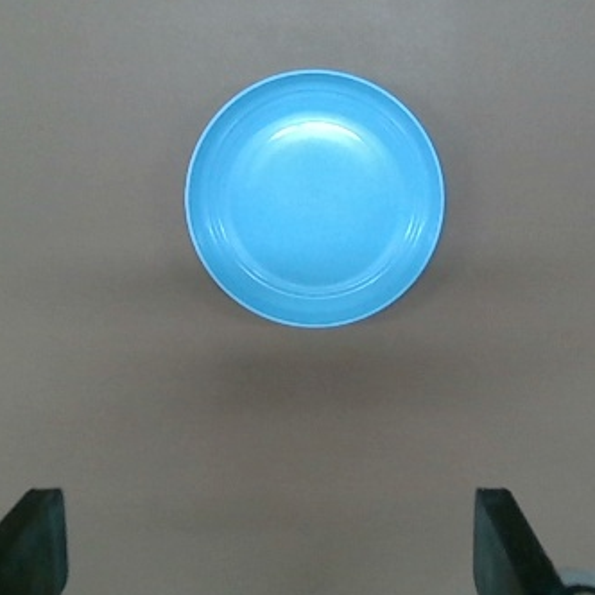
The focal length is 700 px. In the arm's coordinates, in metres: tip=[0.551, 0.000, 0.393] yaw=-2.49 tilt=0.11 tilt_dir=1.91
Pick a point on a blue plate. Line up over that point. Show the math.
Blue plate: at (316, 192)
Where the gripper would land: (319, 222)
Offset right in the image ≈ -0.002 m
Offset up in the image ≈ 0.024 m
Image right, in the arm's axes = (cos(yaw), sin(yaw)) = (cos(-2.49), sin(-2.49)) = (-0.795, -0.606)
Image up, in the arm's axes = (-sin(yaw), cos(yaw)) = (0.606, -0.795)
Move = offset right · image right + offset up · image up = -0.002 · (-0.795, -0.606) + 0.024 · (0.606, -0.795) = (0.016, -0.018) m
Goal = tip + move = (0.551, 0.000) + (0.016, -0.018) = (0.567, -0.018) m
Distance to move = √(0.016² + (-0.018)²) = 0.024 m
Lined up already (within 0.02 m)? 0.024 ≥ 0.02, so no
